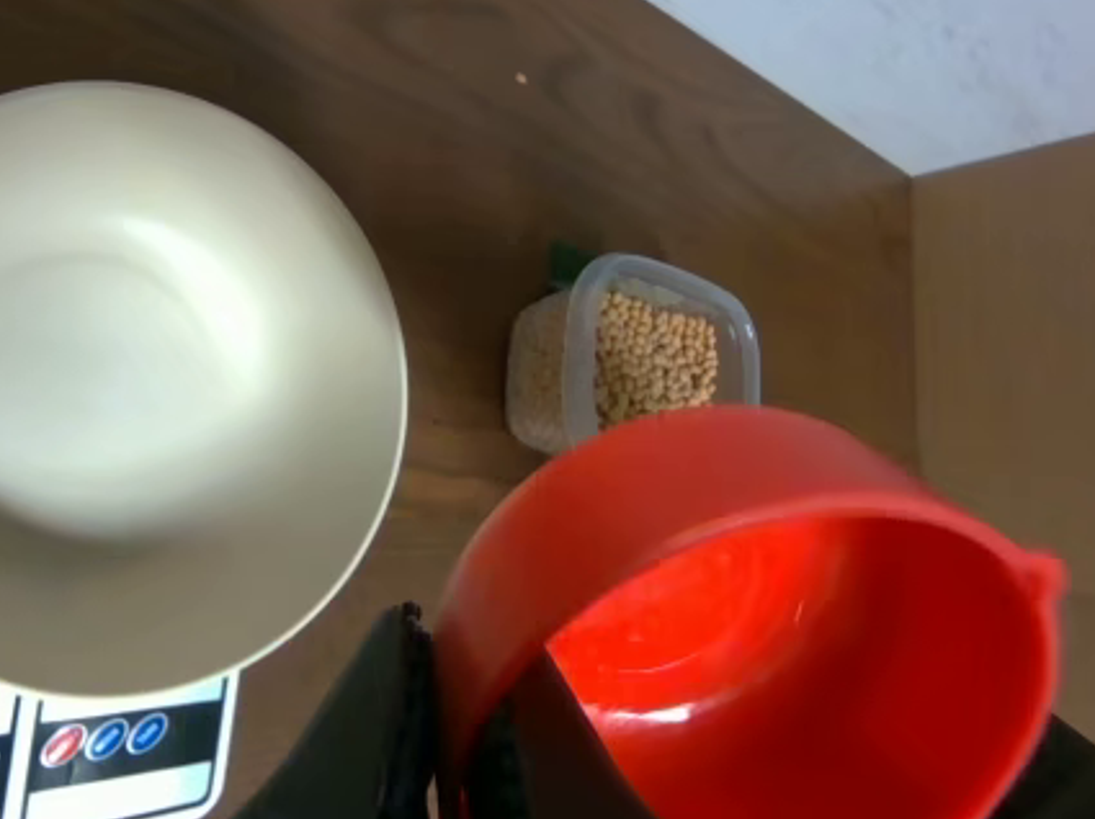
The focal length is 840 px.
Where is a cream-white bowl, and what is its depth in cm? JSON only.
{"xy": [96, 377], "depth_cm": 28.0}
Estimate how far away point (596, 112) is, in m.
0.532
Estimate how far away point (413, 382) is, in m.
0.419
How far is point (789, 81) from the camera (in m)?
0.685
